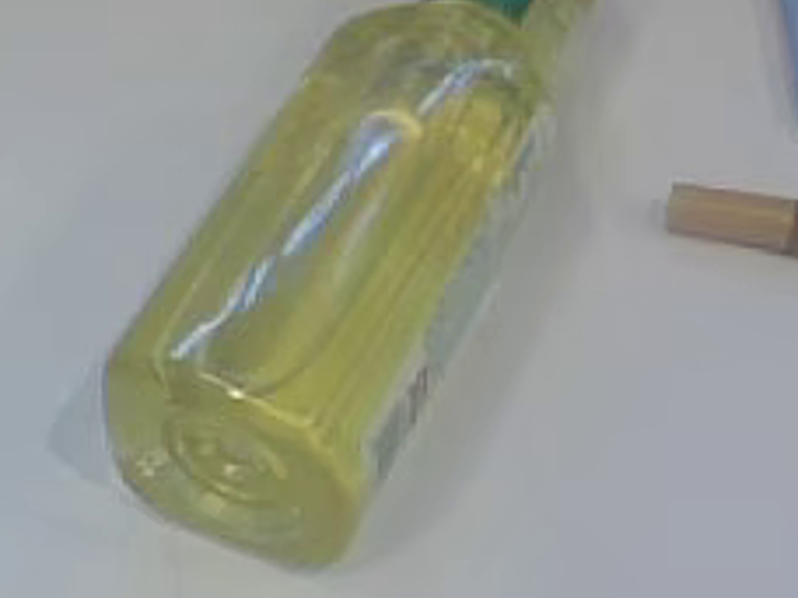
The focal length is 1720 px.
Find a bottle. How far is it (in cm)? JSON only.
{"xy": [274, 372], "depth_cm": 36.0}
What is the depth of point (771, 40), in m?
0.506
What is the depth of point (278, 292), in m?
0.373
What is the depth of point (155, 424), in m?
0.374
